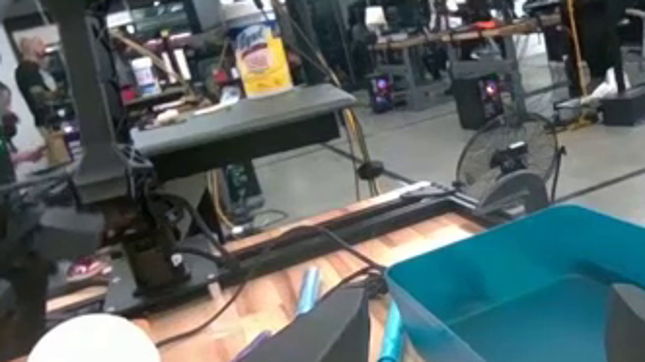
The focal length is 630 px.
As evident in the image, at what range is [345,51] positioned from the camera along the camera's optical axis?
589.1 centimetres

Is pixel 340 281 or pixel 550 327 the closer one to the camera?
pixel 550 327

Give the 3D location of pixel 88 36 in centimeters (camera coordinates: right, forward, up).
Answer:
(-24.0, 71.8, 15.1)

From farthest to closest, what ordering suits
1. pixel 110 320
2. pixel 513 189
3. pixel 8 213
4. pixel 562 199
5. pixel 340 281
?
pixel 562 199 → pixel 513 189 → pixel 340 281 → pixel 8 213 → pixel 110 320

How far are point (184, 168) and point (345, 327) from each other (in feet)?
3.268

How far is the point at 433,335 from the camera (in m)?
0.422

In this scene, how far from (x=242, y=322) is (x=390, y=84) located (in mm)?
5632

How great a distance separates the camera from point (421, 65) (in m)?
6.235

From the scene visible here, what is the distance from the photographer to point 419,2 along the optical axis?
568.2 cm

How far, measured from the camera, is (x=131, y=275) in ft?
2.681

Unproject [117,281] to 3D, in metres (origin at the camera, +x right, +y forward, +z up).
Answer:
(-0.242, 0.810, -0.123)

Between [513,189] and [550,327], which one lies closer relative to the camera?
[550,327]

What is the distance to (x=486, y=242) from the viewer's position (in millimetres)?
526

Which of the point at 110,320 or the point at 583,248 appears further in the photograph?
the point at 583,248

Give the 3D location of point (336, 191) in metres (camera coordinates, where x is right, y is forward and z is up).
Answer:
(0.090, 3.576, -0.063)

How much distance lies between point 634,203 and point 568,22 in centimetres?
230.6

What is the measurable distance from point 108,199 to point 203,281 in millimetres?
134

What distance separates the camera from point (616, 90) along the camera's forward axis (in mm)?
4726

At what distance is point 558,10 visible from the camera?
4.848m

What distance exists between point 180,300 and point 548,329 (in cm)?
43.1

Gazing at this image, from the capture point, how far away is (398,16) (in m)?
5.745

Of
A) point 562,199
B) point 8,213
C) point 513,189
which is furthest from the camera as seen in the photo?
point 562,199

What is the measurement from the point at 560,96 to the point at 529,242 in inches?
203.94
